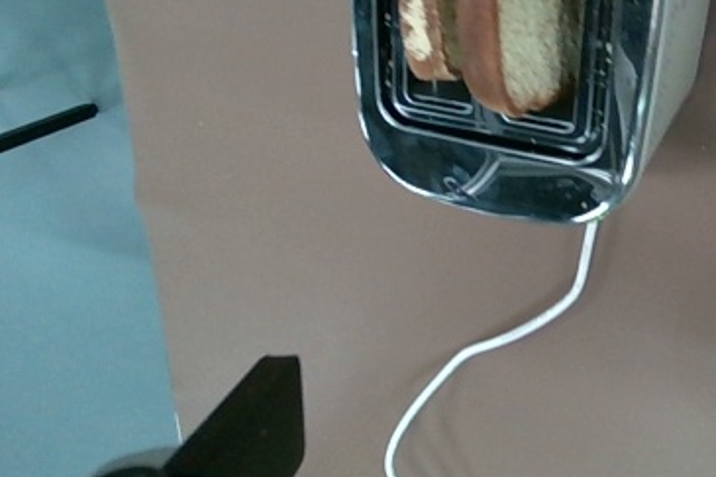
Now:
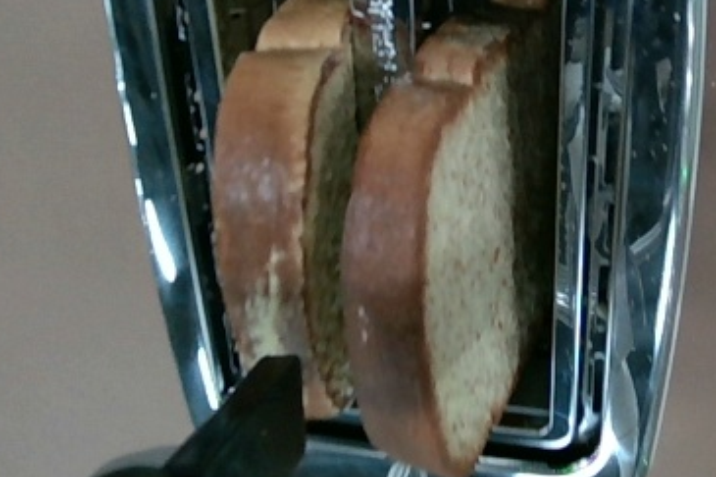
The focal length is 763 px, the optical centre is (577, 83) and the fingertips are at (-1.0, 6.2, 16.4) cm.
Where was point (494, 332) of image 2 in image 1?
[541, 45]
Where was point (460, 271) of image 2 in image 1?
out of view
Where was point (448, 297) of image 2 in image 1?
out of view
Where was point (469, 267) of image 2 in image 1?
out of view
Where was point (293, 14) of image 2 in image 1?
out of view
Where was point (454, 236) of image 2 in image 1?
out of view
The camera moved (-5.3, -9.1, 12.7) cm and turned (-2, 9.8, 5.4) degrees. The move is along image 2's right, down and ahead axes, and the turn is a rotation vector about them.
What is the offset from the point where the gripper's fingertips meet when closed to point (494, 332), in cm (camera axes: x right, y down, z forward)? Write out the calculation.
In image 1: (541, 45)
Lens distortion: small
Corrected for the turn = (541, 45) rotated by (2, -9.8, -5.4) degrees = (403, 27)
Disparity in y = 27 - 332 = -305 px
Pixels from centre = 27 - 83 = -56 px
Depth = (focal length × move down - pixels from centre × move ahead) / disparity = (763 × (-9.1) - (-56) × 12.7) / (-305) = (-6943.3 - (-711.2)) / (-305) = -6232.1 / (-305) = 20.4 cm
Right of the camera = (x - centre x) × depth / focal length = (494 - 577) × 20.4 / 763 = -2.2 cm
Down from the camera = (y - centre y) × depth / focal length = (332 - 83) × 20.4 / 763 = 6.7 cm
Offset = (right, down, depth) - fingertips = (-2.2, 6.7, 20.4) - (-1.0, 6.2, 16.4) = (-1.2, 0.5, 4.0) cm
Between the fingers? no
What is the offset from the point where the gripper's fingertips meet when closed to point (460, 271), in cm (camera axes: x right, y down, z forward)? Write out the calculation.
In image 1: out of view, so can't triangulate
Estimated depth ≈ 17.5 cm
Right of the camera = (x - centre x) × depth / focal length = (460 - 577) × 17.5 / 763 = -2.7 cm
Down from the camera = (y - centre y) × depth / focal length = (271 - 83) × 17.5 / 763 = 4.3 cm
Offset = (right, down, depth) - fingertips = (-2.7, 4.3, 17.5) - (-1.0, 6.2, 16.4) = (-1.7, -1.9, 1.1) cm
Between the fingers? no
